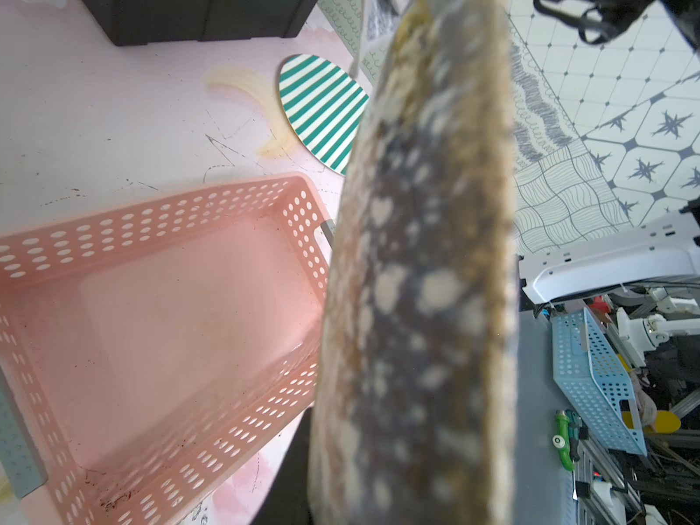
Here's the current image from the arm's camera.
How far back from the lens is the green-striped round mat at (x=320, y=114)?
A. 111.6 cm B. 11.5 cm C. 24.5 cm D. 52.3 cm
D
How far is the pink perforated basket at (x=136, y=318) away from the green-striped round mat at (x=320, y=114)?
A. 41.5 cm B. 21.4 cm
A
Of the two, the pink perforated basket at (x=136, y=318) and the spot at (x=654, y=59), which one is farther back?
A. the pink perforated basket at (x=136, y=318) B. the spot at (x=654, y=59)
B
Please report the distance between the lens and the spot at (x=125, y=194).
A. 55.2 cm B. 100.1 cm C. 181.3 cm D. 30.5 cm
D
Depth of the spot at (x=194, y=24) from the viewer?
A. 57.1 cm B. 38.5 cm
B
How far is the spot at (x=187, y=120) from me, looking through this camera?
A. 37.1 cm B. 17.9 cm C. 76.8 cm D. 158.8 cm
A
